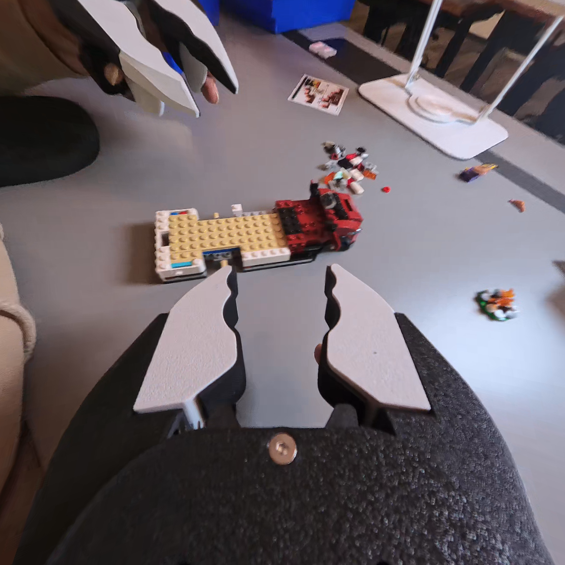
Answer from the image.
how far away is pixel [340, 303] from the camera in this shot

9.7 centimeters

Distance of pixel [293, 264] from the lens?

22.3 centimeters

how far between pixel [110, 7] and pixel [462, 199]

38.2 centimeters

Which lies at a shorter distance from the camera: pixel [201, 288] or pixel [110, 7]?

Pixel [201, 288]

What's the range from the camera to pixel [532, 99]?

237.6 centimeters

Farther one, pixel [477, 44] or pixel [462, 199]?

Pixel [477, 44]

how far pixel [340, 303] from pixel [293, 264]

12.9 centimeters

